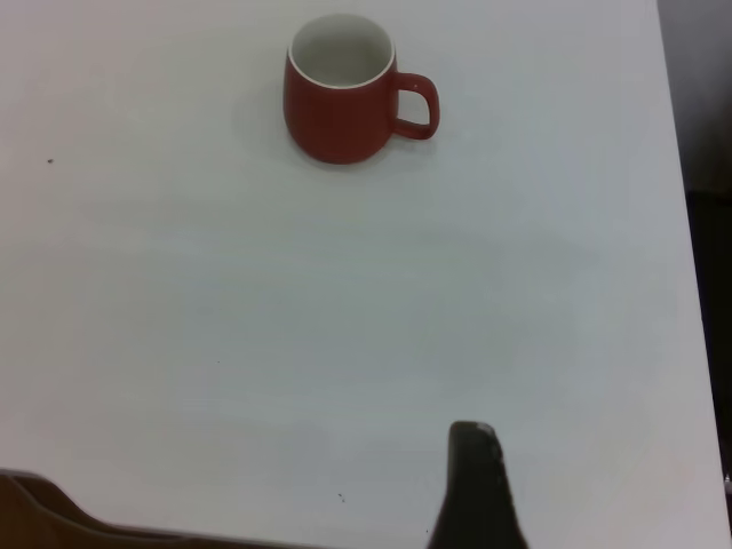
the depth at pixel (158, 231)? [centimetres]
53.3 cm

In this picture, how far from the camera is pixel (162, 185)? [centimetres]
55.2 cm

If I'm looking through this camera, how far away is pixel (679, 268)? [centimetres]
52.8 cm

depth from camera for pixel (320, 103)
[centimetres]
50.8 cm

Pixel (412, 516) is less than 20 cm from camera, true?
No

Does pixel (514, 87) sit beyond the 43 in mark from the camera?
No

